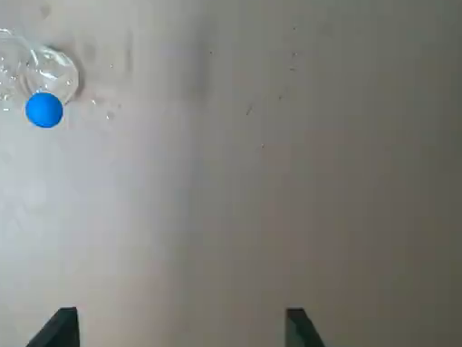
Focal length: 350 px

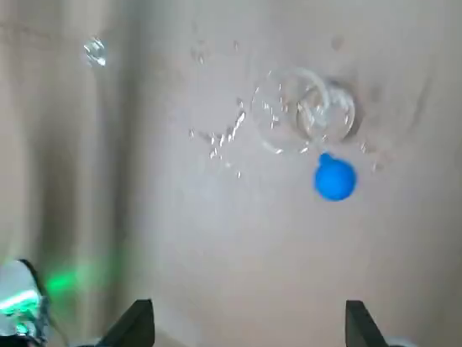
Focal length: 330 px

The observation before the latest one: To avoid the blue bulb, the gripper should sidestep right.
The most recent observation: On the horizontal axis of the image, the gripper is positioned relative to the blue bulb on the left.
